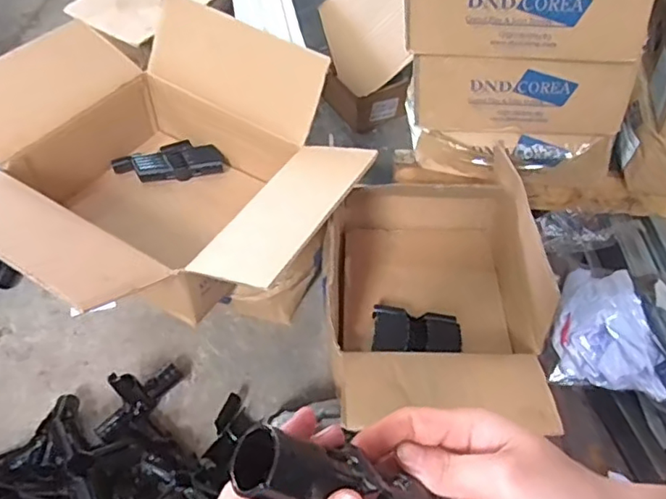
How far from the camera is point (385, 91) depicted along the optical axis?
118.5 cm

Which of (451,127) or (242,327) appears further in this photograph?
(242,327)

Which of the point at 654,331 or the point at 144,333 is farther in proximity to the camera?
the point at 144,333

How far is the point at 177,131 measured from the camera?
1.033 m

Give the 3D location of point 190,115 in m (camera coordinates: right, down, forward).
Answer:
(-0.234, -0.228, 0.994)

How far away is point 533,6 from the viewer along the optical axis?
67.6cm

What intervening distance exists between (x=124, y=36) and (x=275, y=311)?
0.751m

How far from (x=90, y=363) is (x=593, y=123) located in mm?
842

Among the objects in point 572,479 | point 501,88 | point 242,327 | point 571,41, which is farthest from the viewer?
point 242,327

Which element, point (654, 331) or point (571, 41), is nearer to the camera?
point (571, 41)

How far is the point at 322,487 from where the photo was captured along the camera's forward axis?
0.274 meters

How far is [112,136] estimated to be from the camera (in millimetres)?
964

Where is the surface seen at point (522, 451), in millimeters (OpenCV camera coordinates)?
(101, 106, 307)

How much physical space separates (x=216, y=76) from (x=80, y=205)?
295 mm

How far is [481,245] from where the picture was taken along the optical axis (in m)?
1.014

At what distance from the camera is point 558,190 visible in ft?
3.227

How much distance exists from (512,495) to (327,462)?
0.314 ft

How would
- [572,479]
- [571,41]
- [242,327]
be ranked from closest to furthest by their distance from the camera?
[572,479]
[571,41]
[242,327]

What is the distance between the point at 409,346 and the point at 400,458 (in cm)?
54.7

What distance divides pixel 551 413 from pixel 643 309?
24.7cm

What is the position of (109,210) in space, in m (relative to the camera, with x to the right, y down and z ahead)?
(-0.348, -0.065, 0.960)

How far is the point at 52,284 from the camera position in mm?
635

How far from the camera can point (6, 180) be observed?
0.796 m
